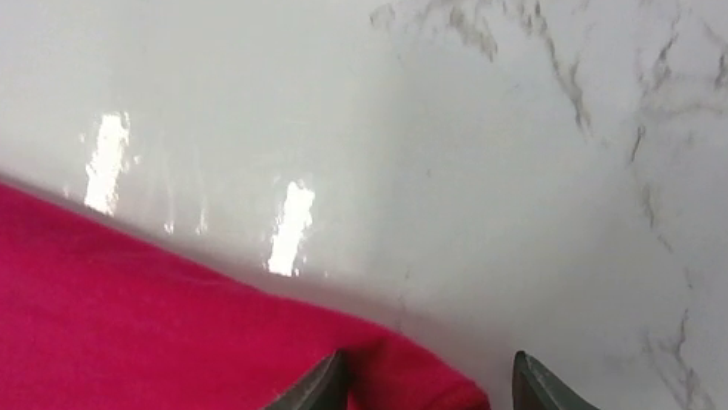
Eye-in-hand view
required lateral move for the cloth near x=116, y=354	Left.
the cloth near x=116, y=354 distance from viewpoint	17 cm.
